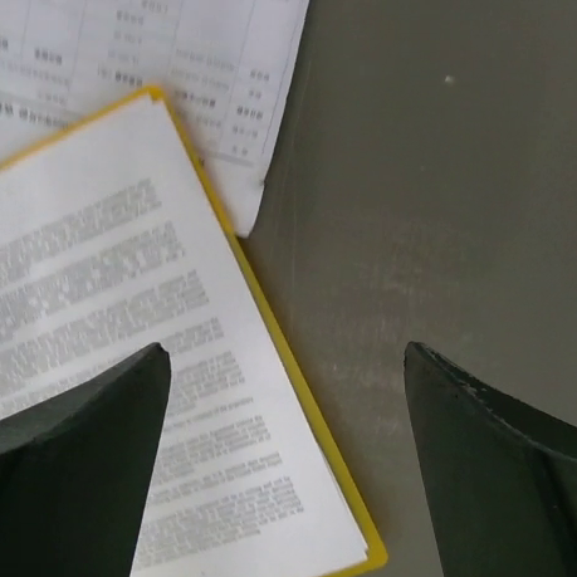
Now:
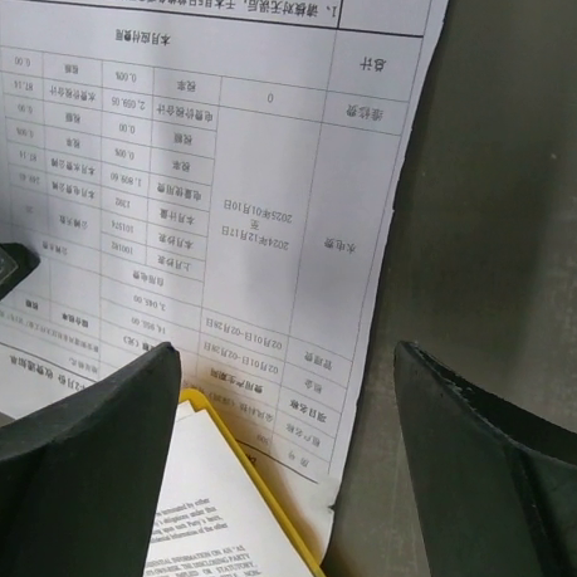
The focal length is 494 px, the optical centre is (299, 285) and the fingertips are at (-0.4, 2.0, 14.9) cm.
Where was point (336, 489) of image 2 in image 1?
[267, 166]
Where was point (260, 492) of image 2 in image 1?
[203, 186]
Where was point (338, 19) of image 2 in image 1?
out of view
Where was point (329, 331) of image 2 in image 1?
[270, 53]
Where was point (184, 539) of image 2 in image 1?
[116, 229]
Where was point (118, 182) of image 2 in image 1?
out of view
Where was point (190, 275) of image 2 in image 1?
[168, 16]
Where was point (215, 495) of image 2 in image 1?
[160, 179]
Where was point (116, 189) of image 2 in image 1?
out of view
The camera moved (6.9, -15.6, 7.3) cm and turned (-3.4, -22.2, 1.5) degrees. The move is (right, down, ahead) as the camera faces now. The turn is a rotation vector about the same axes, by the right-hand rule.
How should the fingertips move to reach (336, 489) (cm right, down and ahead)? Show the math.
In image 1: (267, 166)
Lens distortion: small
With the camera's turn undone = (267, 166) rotated by (3.4, 22.2, -1.5) degrees = (462, 125)
Parallax in y = 125 − 489 = -364 px
Pixels from centre = 125 − 285 = -160 px
Depth = (focal length × move down − pixels from centre × move ahead) ÷ parallax = (494 × (-15.6) − (-160) × 7.3) ÷ (-364) = (-7706.4 − (-1168)) ÷ (-364) = -6538.4 ÷ (-364) = 18.0 cm
Right of the camera = (x − centre x) × depth ÷ focal length = (336 − 299) × 18.0 ÷ 494 = 1.3 cm
Down from the camera = (y − centre y) × depth ÷ focal length = (489 − 285) × 18.0 ÷ 494 = 7.4 cm
Offset = (right, down, depth) − fingertips = (1.3, 7.4, 18.0) − (-0.4, 2.0, 14.9) = (1.7, 5.4, 3.1) cm
If I closed now, would that point be between the fingertips? no
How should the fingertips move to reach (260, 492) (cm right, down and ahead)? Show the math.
In image 1: (203, 186)
Lens distortion: small
With the camera's turn undone = (203, 186) rotated by (3.4, 22.2, -1.5) degrees = (394, 155)
Parallax in y = 155 − 492 = -337 px
Pixels from centre = 155 − 285 = -130 px
Depth = (focal length × move down − pixels from centre × move ahead) ÷ parallax = (494 × (-15.6) − (-130) × 7.3) ÷ (-337) = (-7706.4 − (-949)) ÷ (-337) = -6757.4 ÷ (-337) = 20.1 cm
Right of the camera = (x − centre x) × depth ÷ focal length = (260 − 299) × 20.1 ÷ 494 = -1.6 cm
Down from the camera = (y − centre y) × depth ÷ focal length = (492 − 285) × 20.1 ÷ 494 = 8.4 cm
Offset = (right, down, depth) − fingertips = (-1.6, 8.4, 20.1) − (-0.4, 2.0, 14.9) = (-1.2, 6.4, 5.2) cm
If I closed now, would that point be between the fingertips? no
